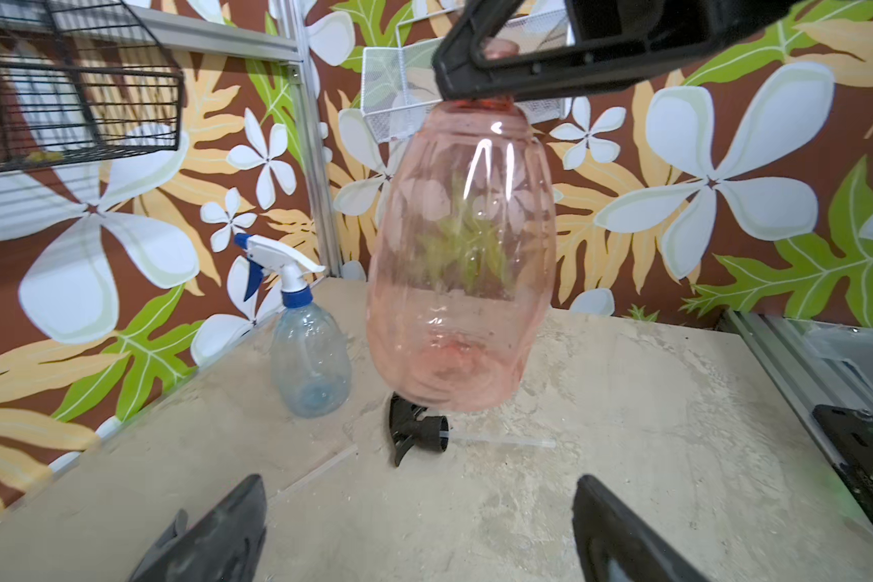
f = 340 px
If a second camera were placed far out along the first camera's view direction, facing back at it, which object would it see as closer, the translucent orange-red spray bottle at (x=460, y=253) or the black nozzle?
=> the black nozzle
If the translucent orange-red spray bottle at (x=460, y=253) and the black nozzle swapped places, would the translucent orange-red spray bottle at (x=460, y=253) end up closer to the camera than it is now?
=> no
